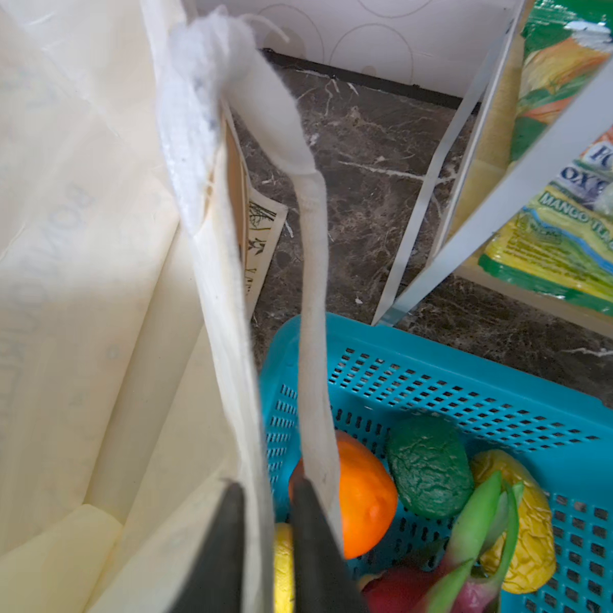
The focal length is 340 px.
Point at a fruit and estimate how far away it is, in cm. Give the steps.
Position in the image: (424, 450)
Opposite edges: (394, 480), (465, 455)
Apparent size = sqrt((465 - 394)^2 + (480 - 455)^2) = 75 px
Physical size: about 5.1 cm
Distance = focal length * physical size / apparent size = 340 * 5.1 / 75 = 23.1 cm
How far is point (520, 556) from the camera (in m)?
0.234
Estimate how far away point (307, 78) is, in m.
0.410
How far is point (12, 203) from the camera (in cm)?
20.9
